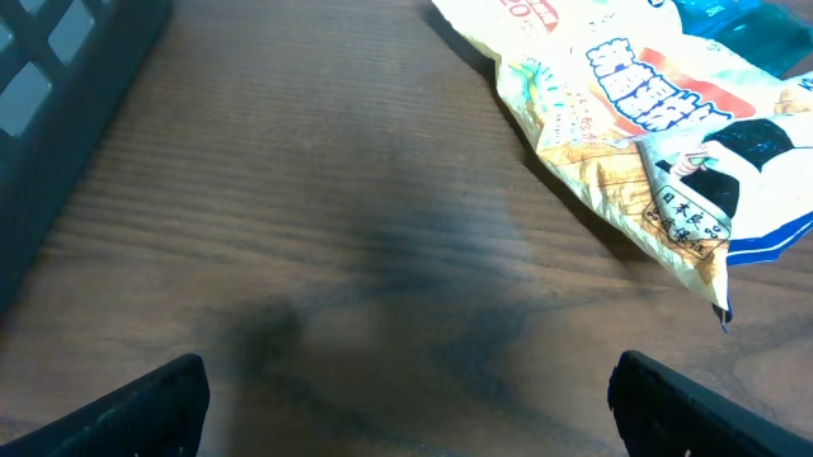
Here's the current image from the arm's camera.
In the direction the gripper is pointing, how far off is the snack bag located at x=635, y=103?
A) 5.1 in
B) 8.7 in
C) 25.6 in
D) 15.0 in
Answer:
A
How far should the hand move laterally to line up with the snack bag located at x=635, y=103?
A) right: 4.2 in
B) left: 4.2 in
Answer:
A
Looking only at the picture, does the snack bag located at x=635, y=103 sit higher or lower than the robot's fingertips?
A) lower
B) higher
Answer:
B
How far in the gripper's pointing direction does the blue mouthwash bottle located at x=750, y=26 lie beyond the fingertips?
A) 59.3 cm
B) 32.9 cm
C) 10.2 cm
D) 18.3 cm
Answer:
D
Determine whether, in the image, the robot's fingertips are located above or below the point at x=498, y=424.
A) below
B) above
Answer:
B
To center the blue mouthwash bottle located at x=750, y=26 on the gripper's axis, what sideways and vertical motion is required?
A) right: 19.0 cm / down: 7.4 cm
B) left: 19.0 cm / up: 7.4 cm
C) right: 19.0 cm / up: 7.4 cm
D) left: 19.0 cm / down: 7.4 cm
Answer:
C
